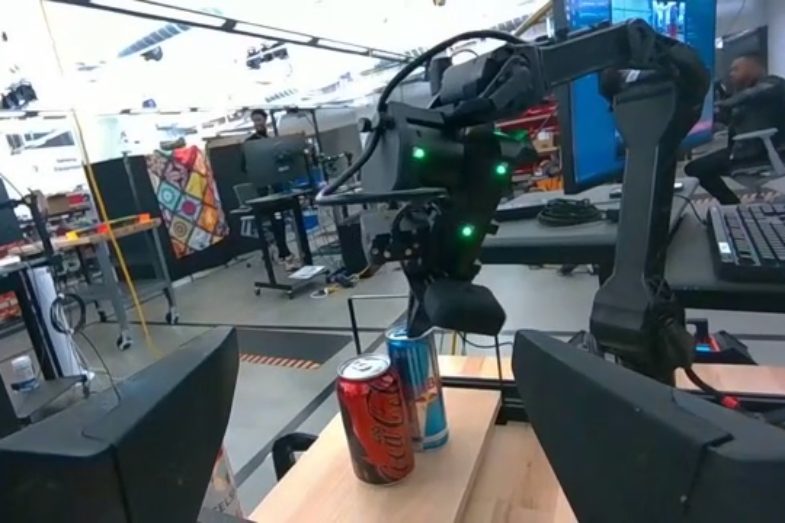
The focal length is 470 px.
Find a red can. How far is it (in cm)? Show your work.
Pixel: (374, 406)
Endpoints: (363, 356), (388, 485)
Apparent size = sqrt((388 - 363)**2 + (485 - 356)**2) = 131 px
Real size ~ 13.1 cm
Depth = focal length * real size / apparent size = 470 * 13.1 / 131 = 47.0 cm
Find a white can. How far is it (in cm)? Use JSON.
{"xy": [221, 500], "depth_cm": 34.7}
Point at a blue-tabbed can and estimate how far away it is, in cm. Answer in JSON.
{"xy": [412, 350], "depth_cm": 49.3}
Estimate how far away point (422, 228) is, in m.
0.41
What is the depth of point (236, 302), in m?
4.72
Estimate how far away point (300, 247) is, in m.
4.99
